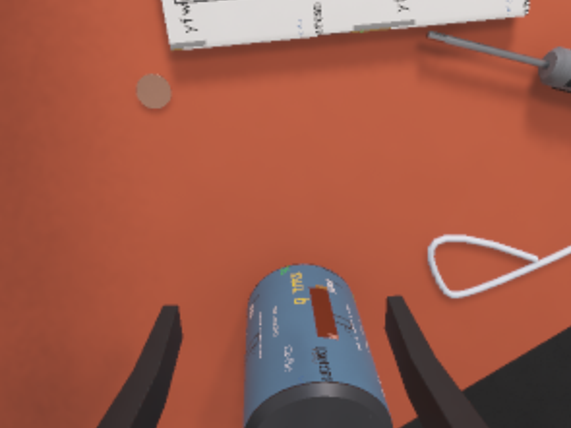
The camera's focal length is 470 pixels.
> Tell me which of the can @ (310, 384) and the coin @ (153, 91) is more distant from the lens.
The coin is the farther one.
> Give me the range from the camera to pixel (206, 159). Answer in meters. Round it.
That's 0.28 meters.
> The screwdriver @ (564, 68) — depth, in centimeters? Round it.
24 centimeters from the camera.
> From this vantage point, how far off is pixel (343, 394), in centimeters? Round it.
Looks like 22 centimeters.
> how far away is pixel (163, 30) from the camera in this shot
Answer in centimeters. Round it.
The depth is 25 centimeters.
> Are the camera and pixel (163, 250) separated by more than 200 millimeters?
yes
